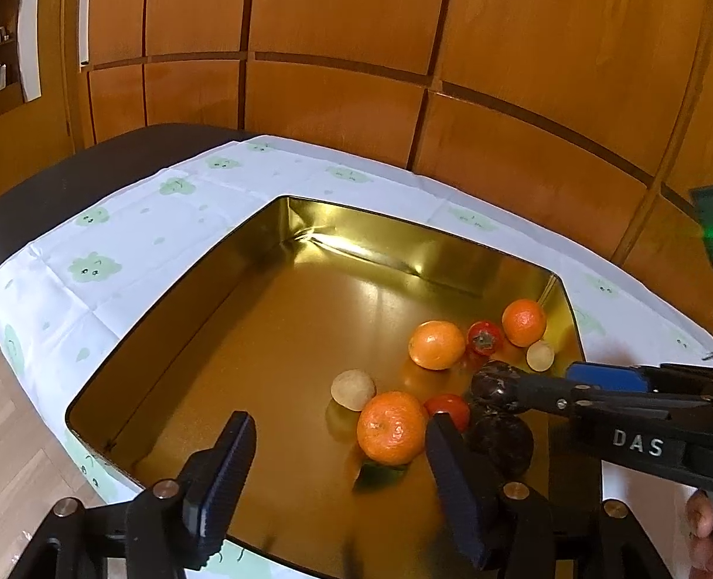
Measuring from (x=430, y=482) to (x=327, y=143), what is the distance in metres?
0.593

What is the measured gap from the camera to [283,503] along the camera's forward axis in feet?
0.535

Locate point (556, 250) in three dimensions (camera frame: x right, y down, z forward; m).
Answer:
(0.283, -0.060, 0.451)

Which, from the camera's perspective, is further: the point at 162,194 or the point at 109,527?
the point at 162,194

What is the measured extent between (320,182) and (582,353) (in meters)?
0.386

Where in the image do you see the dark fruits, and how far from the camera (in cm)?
(503, 436), 18.5 cm

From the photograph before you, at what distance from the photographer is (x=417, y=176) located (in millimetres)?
549

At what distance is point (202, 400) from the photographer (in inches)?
7.96

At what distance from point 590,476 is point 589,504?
1.7 cm

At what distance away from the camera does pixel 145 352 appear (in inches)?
7.38

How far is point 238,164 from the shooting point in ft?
1.653

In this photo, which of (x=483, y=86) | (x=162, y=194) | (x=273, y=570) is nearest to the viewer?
(x=273, y=570)

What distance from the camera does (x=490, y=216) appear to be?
1.582 feet

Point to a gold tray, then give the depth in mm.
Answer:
(201, 319), 247 mm

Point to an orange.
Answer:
(392, 427)

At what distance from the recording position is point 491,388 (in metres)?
0.208

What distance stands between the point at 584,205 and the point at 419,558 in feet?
1.742

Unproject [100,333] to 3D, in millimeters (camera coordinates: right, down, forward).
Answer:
(-200, 30, 228)

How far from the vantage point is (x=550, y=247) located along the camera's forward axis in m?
0.454
